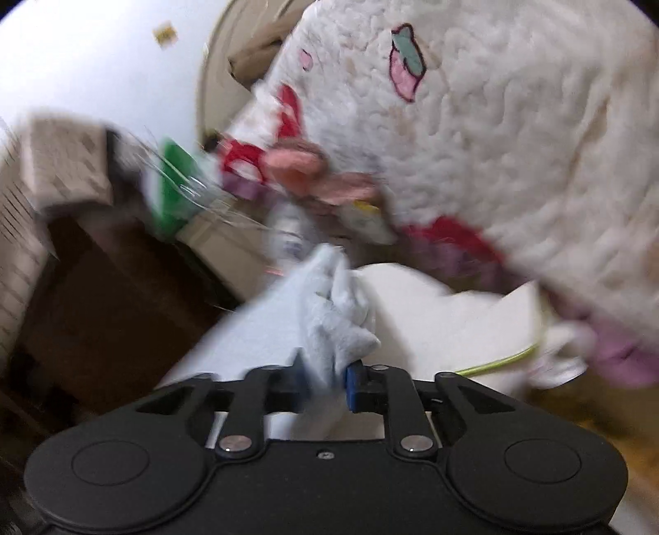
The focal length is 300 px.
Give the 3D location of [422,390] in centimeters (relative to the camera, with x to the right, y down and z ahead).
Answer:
(2.9, 3.1, 8.5)

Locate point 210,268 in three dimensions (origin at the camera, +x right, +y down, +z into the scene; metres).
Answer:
(-0.301, -0.050, 0.790)

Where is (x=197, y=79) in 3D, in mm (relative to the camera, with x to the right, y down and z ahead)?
(-430, -708, 813)

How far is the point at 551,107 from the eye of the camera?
11.5 centimetres

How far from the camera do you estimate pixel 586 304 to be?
155 mm

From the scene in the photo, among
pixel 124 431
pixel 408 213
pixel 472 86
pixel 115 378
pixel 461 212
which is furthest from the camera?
pixel 115 378

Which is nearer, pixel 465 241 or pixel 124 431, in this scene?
pixel 124 431

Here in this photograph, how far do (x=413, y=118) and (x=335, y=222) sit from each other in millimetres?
257

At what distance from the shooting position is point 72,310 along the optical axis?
1.489ft

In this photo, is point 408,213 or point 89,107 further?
point 89,107

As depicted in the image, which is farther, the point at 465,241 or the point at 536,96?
the point at 465,241

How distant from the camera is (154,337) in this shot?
544mm

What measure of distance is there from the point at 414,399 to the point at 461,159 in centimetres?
22.5

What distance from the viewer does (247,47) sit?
0.668 m

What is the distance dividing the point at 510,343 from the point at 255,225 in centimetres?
67.3

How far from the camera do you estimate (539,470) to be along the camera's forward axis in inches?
1.62

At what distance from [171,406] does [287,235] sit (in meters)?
0.514

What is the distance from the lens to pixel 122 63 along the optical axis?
71.5cm

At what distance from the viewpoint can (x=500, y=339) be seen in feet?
0.583

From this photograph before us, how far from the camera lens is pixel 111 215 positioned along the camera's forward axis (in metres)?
0.540

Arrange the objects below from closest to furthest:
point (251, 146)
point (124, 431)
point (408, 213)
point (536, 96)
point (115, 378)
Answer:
point (124, 431) < point (536, 96) < point (408, 213) < point (115, 378) < point (251, 146)

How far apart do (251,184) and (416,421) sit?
720mm

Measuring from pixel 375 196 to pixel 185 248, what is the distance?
54.2 cm
